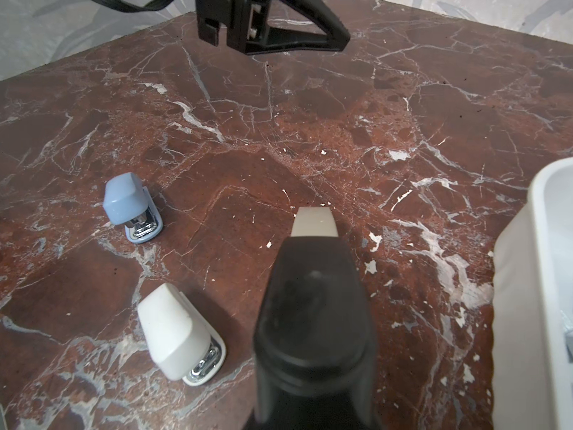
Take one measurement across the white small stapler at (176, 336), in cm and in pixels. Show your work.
Real size ≈ 6.1 cm
Edge pixels: (143, 299), (211, 377)
Size in pixels = √((211 − 143)² + (377 − 299)²) = 103 px
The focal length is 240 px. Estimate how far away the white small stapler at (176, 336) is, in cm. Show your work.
Distance = focal length × real size ÷ size in pixels = 240 × 6.1 ÷ 103 = 14.2 cm
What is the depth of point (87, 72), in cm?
38.0
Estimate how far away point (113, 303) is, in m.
0.178
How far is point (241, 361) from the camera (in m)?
0.155
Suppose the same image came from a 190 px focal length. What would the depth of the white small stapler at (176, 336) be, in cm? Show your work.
Distance = focal length × real size ÷ size in pixels = 190 × 6.1 ÷ 103 = 11.3 cm
